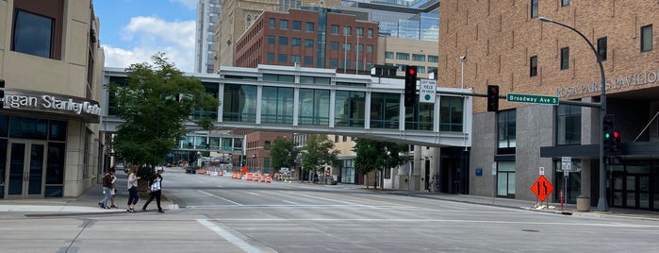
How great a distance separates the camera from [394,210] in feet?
93.7

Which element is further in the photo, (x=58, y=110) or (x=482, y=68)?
(x=482, y=68)

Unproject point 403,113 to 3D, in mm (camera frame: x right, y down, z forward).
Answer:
(5764, -998, 53094)

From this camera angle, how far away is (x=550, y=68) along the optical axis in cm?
4262

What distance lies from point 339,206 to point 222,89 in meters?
21.4

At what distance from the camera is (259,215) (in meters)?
23.7

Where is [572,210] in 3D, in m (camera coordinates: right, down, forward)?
(12.39, 4.25, 34.50)

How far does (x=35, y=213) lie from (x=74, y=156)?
8.66m

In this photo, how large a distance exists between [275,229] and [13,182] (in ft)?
49.4

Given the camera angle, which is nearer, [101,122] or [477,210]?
[477,210]

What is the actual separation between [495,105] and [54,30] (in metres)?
18.8

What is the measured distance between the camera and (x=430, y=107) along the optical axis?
54219 millimetres

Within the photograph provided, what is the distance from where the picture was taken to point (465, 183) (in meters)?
53.1

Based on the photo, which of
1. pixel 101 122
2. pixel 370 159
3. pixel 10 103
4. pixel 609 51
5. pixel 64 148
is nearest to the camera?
pixel 10 103

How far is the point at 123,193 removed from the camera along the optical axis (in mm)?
37531

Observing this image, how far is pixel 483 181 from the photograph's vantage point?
165 ft

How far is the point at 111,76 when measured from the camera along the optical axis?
47188 millimetres

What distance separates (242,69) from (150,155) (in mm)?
18787

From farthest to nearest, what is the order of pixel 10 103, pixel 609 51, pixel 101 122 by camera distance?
pixel 101 122 → pixel 609 51 → pixel 10 103

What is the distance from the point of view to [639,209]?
36188mm

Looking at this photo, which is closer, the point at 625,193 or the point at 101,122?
the point at 625,193

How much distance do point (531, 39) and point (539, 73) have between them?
2.63 meters

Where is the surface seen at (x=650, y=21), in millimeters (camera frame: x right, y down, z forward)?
(16240, -5310, 34219)
